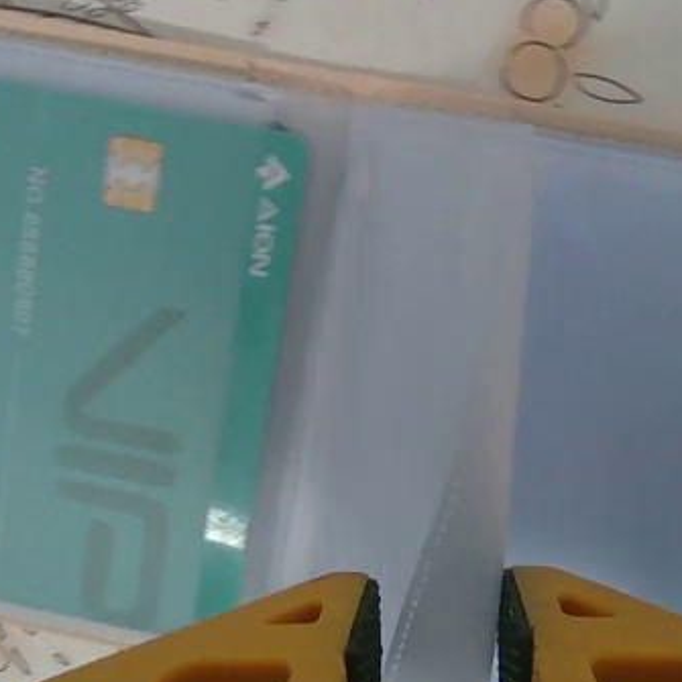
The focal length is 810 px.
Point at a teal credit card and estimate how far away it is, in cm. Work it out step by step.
Pixel: (123, 243)
Edges: (66, 614), (141, 107)
Size in pixels = sqrt((141 - 66)^2 + (614 - 107)^2) = 513 px
Real size ≈ 9.1 cm
Depth = focal length * real size / size in pixels = 810 * 9.1 / 513 = 14.4 cm
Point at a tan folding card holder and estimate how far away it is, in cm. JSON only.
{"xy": [544, 182], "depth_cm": 12.5}
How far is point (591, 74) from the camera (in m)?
0.122
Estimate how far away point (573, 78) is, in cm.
12.3
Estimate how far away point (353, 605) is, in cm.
8.0
